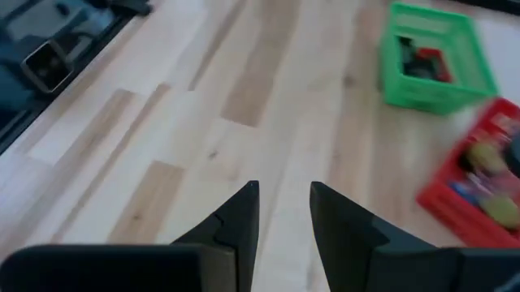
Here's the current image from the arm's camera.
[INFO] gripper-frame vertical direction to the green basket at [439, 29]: up
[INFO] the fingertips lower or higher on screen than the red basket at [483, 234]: higher
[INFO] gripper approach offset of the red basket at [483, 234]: 9.1 cm
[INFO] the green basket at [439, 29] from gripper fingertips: 41.1 cm
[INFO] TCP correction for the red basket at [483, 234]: 18.3 cm to the right / 9.6 cm down
